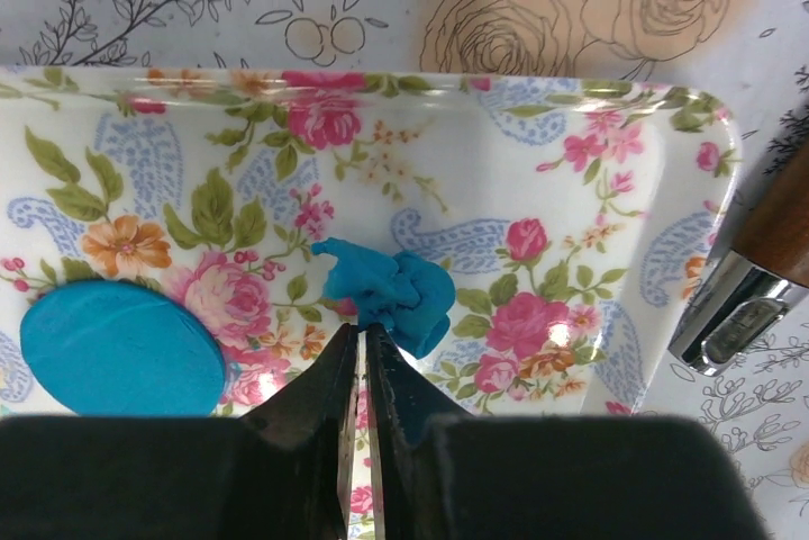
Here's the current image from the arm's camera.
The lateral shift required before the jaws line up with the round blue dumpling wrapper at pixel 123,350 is 7.7 centimeters to the left.
